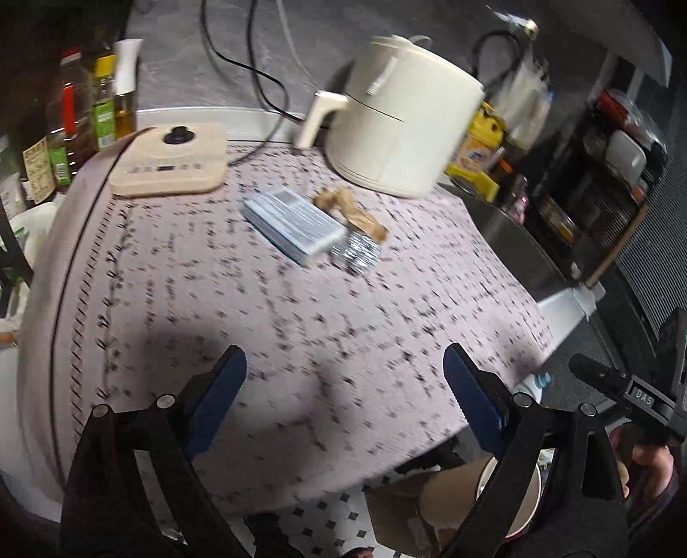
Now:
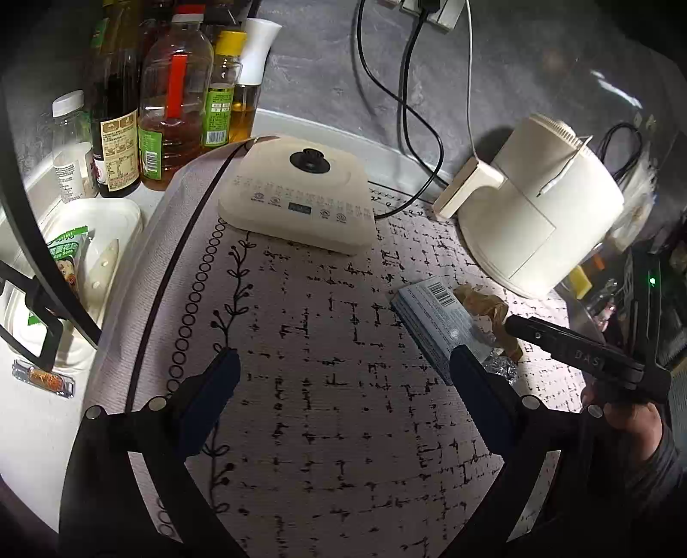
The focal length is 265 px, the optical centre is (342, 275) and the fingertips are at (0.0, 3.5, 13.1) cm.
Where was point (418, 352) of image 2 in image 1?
[270, 246]
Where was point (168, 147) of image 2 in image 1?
[71, 156]
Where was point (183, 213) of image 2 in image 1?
[87, 198]
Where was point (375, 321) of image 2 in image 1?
[229, 230]
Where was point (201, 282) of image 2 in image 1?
[100, 237]
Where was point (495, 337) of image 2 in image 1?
[349, 222]
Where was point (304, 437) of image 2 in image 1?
[169, 320]
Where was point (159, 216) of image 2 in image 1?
[68, 203]
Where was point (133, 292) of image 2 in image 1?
[55, 258]
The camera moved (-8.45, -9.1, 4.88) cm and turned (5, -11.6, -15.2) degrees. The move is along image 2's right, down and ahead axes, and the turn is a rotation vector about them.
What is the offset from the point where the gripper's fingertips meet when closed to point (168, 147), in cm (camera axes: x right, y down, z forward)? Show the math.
In image 1: (71, 156)
Lens distortion: too large to triangulate
Estimated depth ≈ 21.5 cm
Right of the camera ≈ -18.8 cm
Down from the camera ≈ -13.8 cm
From the fingertips = (right, down, depth) - fingertips = (-18.8, -13.8, 21.5) - (0.0, 3.5, 13.1) = (-18.8, -17.3, 8.4) cm
Between the fingers? no
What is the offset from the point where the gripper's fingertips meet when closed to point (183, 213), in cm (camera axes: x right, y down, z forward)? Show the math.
In image 1: (87, 198)
Lens distortion: too large to triangulate
Estimated depth ≈ 23.2 cm
Right of the camera ≈ -16.4 cm
Down from the camera ≈ -6.3 cm
From the fingertips = (right, down, depth) - fingertips = (-16.4, -6.3, 23.2) - (0.0, 3.5, 13.1) = (-16.4, -9.8, 10.1) cm
Between the fingers? no
